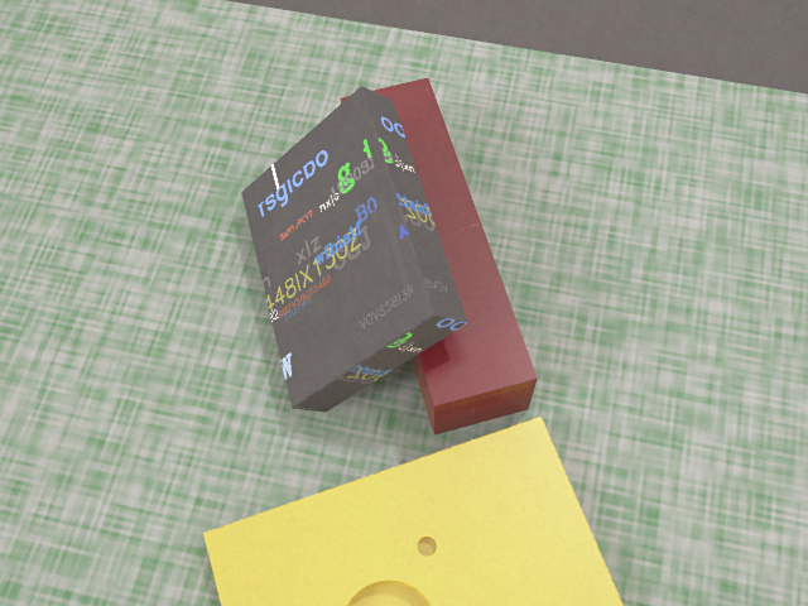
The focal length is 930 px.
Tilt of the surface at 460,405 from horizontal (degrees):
89
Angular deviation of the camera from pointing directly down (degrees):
26
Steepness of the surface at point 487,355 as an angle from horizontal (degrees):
0
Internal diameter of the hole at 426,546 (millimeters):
7
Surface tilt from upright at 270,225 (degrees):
48
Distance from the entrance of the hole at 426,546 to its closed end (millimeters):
3
